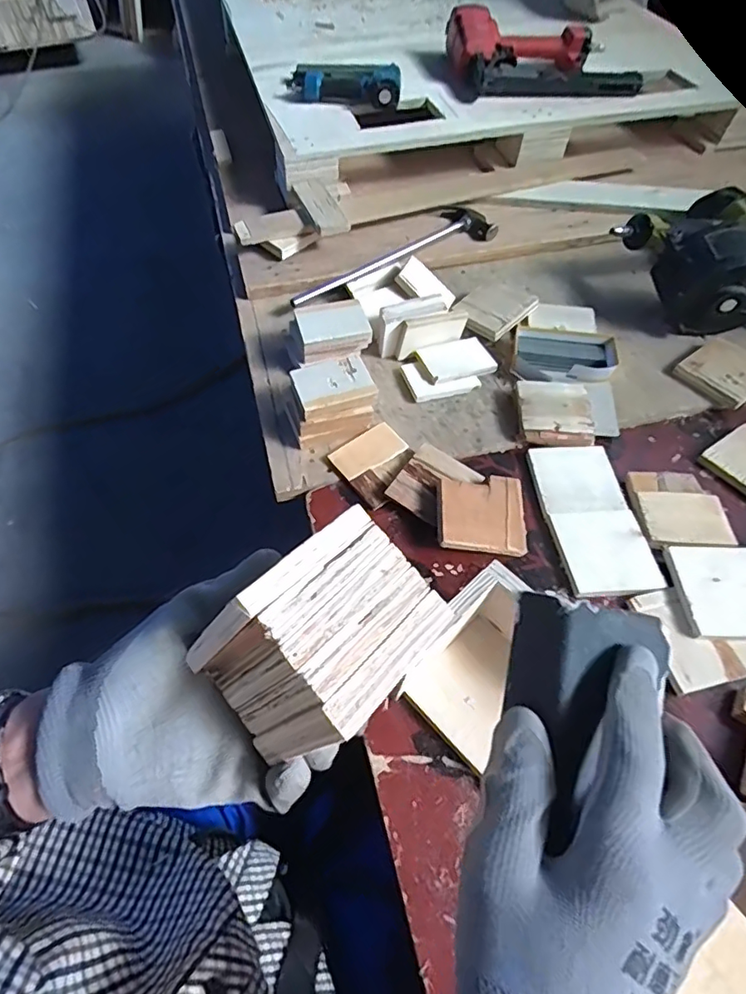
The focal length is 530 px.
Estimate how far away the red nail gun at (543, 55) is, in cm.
96.8
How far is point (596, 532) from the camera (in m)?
0.57
